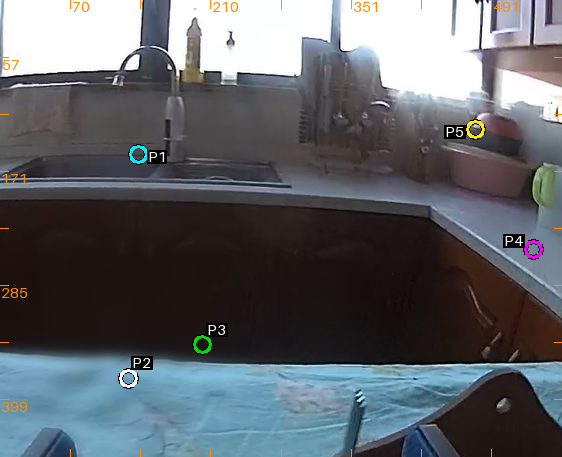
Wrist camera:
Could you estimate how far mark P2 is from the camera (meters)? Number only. 0.46
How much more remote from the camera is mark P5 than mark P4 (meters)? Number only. 0.65
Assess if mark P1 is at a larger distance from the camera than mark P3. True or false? true
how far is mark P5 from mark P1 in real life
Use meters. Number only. 1.12
